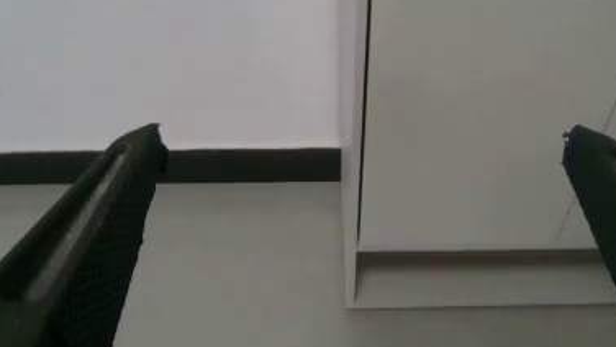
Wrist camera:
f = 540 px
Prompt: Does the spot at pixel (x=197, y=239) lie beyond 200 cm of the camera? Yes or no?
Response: No.

